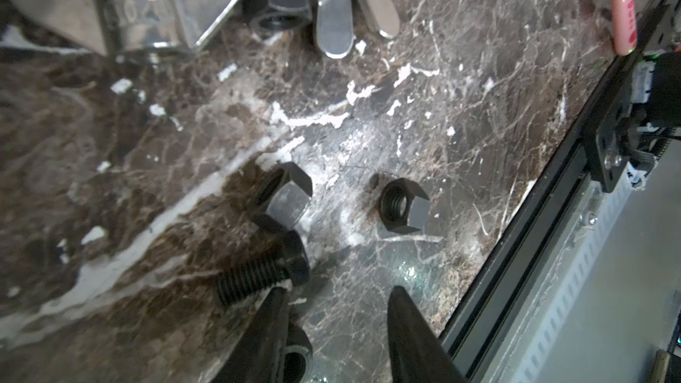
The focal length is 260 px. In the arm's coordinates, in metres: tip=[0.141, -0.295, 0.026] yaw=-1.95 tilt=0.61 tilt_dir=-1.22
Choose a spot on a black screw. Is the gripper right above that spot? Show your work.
Black screw: at (258, 275)
Going straight down, the gripper lands at: (313, 277)
Error right in the image ≈ -0.024 m
Error up in the image ≈ 0.009 m
Image right, in the arm's axes = (cos(yaw), sin(yaw)) = (cos(-1.95), sin(-1.95)) = (-0.370, -0.929)
Image up, in the arm's axes = (-sin(yaw), cos(yaw)) = (0.929, -0.370)
Move = error right × image right + error up × image up = -0.024 × (-0.370, -0.929) + 0.009 × (0.929, -0.370) = (0.017, 0.019) m
New position = tip + move = (0.141, -0.295) + (0.017, 0.019) = (0.158, -0.276) m
Length of the move = √(0.017² + 0.019²) = 0.025 m
Lined up (within 0.02 m)? 0.025 ≥ 0.02, so no
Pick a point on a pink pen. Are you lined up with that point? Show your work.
Pink pen: at (621, 7)
Going straight down, the gripper lands at: (313, 277)
Error right in the image ≈ 0.257 m
Error up in the image ≈ 0.150 m
Image right, in the arm's axes = (cos(yaw), sin(yaw)) = (cos(-1.95), sin(-1.95)) = (-0.370, -0.929)
Image up, in the arm's axes = (-sin(yaw), cos(yaw)) = (0.929, -0.370)
Move = error right × image right + error up × image up = 0.257 × (-0.370, -0.929) + 0.150 × (0.929, -0.370) = (0.044, -0.294) m
New position = tip + move = (0.141, -0.295) + (0.044, -0.294) = (0.185, -0.589) m
Length of the move = √(0.044² + (-0.294)²) = 0.297 m
Lined up (within 0.02 m)? 0.297 ≥ 0.02, so no
